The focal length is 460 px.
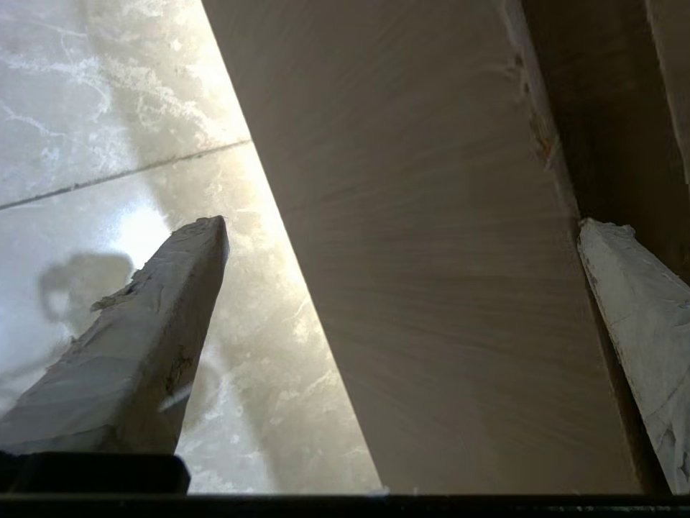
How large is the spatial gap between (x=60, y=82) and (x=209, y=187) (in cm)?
18.0

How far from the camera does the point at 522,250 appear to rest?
0.462 ft

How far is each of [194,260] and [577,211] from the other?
101 mm

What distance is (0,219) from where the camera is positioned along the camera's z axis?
1.559 feet

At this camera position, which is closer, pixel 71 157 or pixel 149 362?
pixel 149 362

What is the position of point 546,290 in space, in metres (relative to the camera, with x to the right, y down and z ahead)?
(0.061, 0.010, 0.138)

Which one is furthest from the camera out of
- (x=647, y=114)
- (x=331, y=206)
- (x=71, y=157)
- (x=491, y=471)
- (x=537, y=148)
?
(x=71, y=157)

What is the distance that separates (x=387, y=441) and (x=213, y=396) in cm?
29.8

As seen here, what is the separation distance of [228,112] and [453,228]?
46.4 centimetres

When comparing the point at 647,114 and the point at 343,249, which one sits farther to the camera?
the point at 343,249

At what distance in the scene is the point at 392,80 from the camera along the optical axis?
0.558ft

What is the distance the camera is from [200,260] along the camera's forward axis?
0.358 ft

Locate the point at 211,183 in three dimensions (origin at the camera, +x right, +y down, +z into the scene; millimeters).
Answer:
(-156, -88, 554)

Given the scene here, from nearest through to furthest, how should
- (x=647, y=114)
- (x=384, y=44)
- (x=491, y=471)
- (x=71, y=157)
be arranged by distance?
(x=647, y=114) < (x=384, y=44) < (x=491, y=471) < (x=71, y=157)

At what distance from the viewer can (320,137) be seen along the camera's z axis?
24.2cm

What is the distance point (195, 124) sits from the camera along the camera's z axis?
0.548 meters

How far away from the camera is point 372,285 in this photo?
248 mm

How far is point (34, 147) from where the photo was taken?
488 millimetres

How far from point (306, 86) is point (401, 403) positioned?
0.603 feet

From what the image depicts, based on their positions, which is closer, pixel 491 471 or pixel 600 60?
pixel 600 60

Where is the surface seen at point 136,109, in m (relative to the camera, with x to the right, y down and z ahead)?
(-0.230, -0.165, 0.524)

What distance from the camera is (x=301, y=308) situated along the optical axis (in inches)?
23.43

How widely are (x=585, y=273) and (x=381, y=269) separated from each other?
118mm
